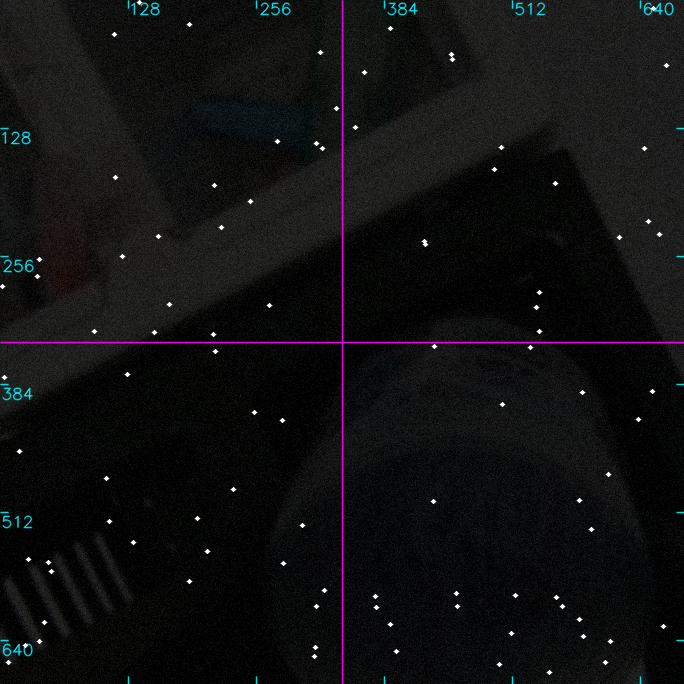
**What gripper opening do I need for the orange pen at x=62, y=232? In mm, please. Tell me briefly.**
The orange pen at x=62, y=232: about 10 mm.

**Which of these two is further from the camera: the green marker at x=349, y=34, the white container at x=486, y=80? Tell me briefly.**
Looks like the green marker.

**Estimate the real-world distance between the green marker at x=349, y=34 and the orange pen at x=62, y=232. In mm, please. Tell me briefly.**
111 mm

